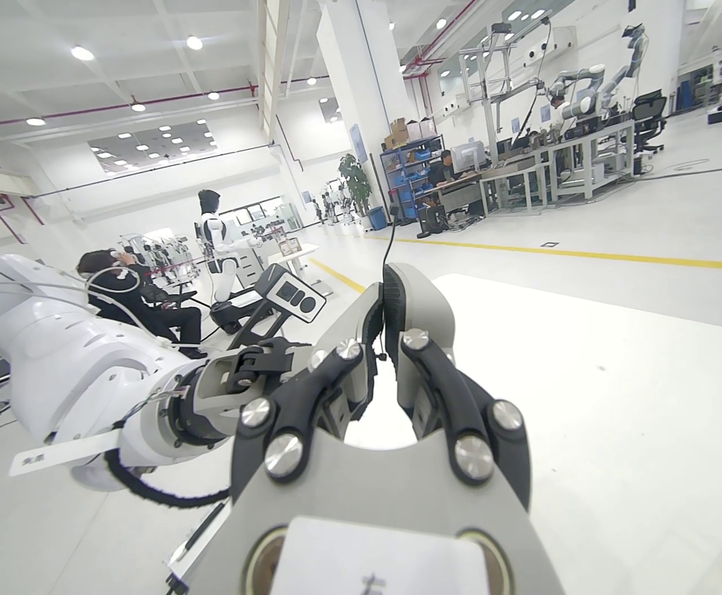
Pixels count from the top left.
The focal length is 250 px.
The spot at pixel (107, 163) nearer to the lens than the spot at pixel (598, 244)? no
In terms of distance to the camera, which is greater: the spot at pixel (176, 474) or the spot at pixel (516, 165)? the spot at pixel (516, 165)
Checking: how far is the spot at pixel (149, 421) from my camera right now? approximately 18 cm
Which has the larger depth value, the spot at pixel (624, 467) or the spot at pixel (514, 321)? the spot at pixel (514, 321)
Checking: how far is the spot at pixel (624, 467) from the spot at pixel (516, 165)? approximately 400 cm
